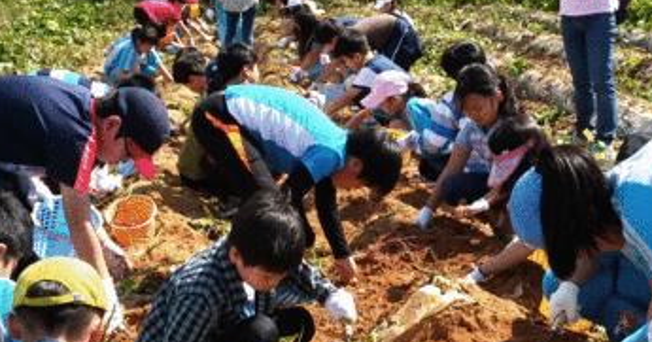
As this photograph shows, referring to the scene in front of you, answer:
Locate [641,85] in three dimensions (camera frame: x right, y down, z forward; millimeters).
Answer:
(2708, -734, 7042)

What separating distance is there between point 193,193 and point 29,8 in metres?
7.69

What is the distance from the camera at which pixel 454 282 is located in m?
3.67

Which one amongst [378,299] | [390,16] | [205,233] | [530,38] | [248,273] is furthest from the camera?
[530,38]

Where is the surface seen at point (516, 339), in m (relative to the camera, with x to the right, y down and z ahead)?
(0.78, 0.69, 3.35)

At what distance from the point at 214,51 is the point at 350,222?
625 centimetres

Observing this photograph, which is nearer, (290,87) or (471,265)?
(471,265)

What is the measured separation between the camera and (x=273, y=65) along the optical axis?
930 cm

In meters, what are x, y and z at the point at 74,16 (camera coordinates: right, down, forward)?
(-3.71, -2.29, 11.55)

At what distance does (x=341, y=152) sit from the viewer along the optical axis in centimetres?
341

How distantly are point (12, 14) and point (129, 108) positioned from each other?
9.32 metres

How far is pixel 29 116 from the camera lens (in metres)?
2.85

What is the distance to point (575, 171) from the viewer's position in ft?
7.60

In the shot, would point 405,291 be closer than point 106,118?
No

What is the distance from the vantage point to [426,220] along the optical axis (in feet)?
14.6

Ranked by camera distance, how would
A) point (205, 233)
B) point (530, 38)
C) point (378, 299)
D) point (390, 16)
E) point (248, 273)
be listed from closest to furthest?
1. point (248, 273)
2. point (378, 299)
3. point (205, 233)
4. point (390, 16)
5. point (530, 38)

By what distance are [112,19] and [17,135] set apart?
30.7 feet

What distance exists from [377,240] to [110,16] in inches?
344

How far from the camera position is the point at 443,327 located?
3.35 m

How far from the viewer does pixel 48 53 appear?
8640 millimetres

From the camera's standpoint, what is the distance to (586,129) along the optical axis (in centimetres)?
540

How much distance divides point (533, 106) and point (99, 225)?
4273 mm
